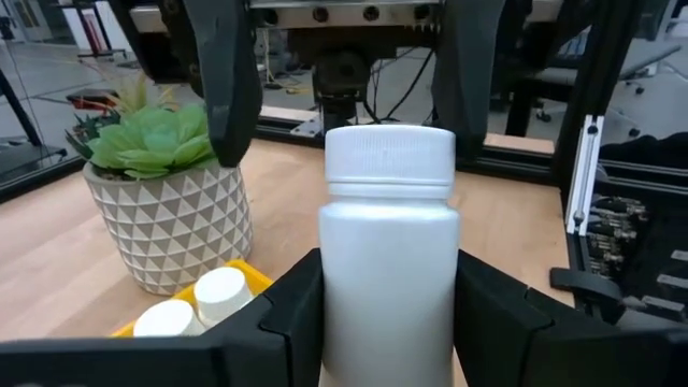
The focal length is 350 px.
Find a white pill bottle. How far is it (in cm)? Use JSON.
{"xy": [388, 268], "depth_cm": 8.1}
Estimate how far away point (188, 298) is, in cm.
26.2
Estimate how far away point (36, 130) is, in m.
2.670
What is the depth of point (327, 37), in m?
0.152
